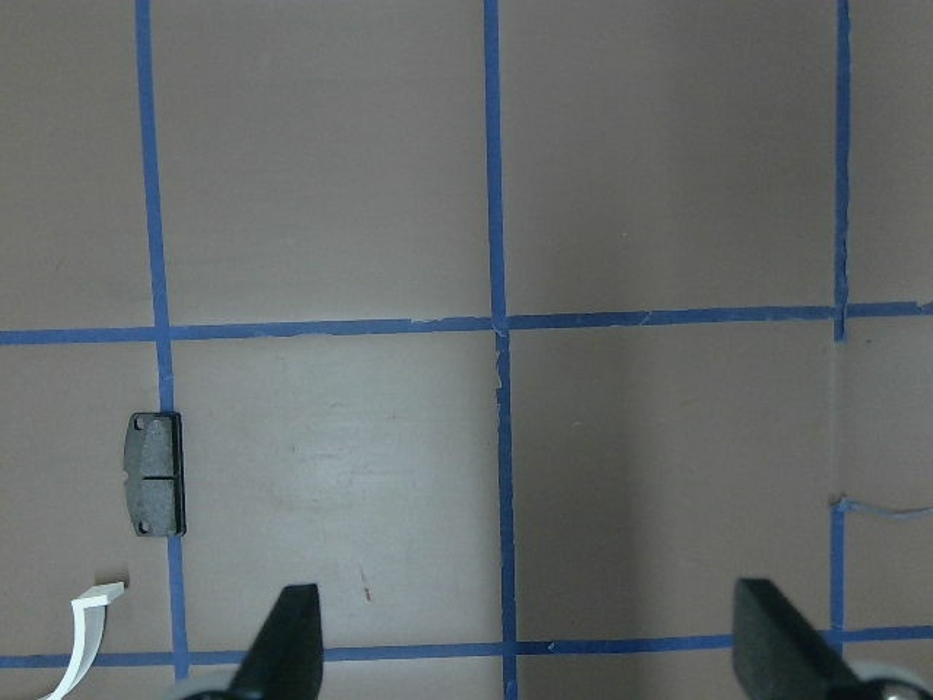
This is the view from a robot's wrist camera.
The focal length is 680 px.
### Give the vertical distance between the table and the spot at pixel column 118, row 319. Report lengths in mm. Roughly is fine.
0 mm

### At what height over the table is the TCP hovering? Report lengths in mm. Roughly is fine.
326 mm

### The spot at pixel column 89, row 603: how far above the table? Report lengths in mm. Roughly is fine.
17 mm

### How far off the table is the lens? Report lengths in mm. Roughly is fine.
482 mm

